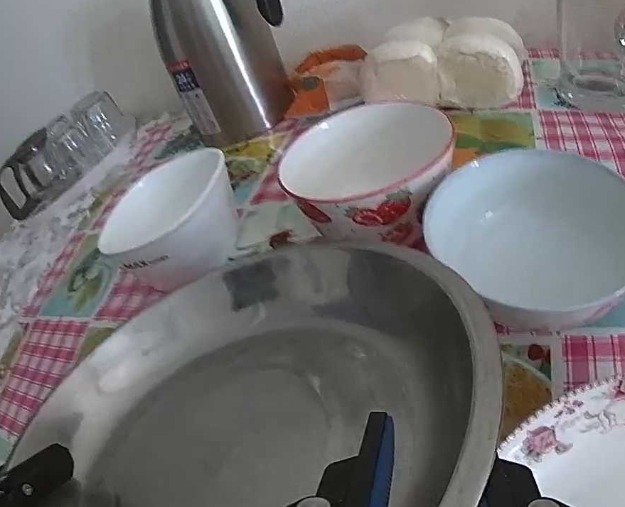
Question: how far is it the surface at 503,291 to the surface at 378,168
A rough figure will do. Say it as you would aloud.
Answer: Fifteen centimetres

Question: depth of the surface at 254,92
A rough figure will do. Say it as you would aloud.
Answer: Forty-seven centimetres

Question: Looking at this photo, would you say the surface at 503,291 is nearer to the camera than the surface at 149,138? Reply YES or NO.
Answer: YES

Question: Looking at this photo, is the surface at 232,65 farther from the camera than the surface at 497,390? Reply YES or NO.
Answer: YES

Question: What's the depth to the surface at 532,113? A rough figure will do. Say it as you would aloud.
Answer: Thirty-four centimetres

